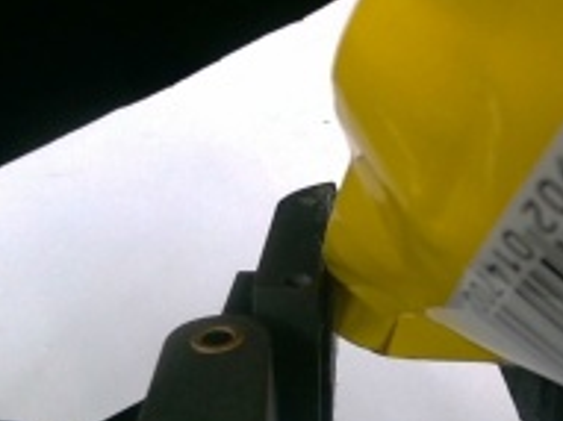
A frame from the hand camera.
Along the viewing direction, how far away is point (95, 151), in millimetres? 393 millimetres
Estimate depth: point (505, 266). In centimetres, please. 5.8 centimetres
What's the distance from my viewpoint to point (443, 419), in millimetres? 227 millimetres
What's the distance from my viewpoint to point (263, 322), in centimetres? 8.4 centimetres
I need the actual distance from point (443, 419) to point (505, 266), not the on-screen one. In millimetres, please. 187 millimetres
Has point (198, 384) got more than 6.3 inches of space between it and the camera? No
